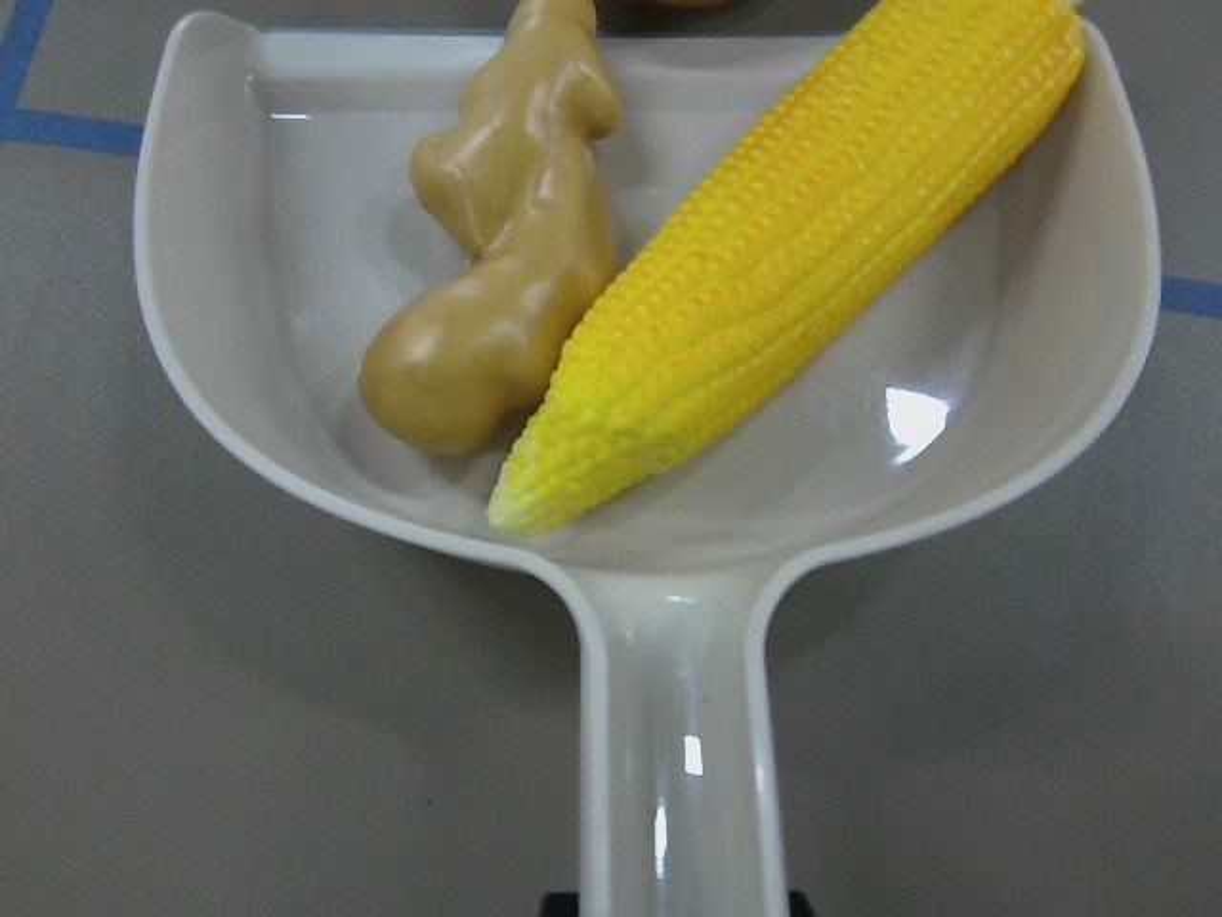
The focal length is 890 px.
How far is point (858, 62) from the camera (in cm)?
20.8
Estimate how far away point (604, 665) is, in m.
0.15
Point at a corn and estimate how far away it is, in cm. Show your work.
Pixel: (930, 96)
Endpoints: (701, 183), (842, 328)
Size in pixels = √((842 - 701)² + (328 - 183)²) = 202 px
True size ≈ 4.7 cm
Depth = focal length · true size / size in pixels = 890 · 4.7 / 202 = 20.7 cm
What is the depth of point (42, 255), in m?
0.23
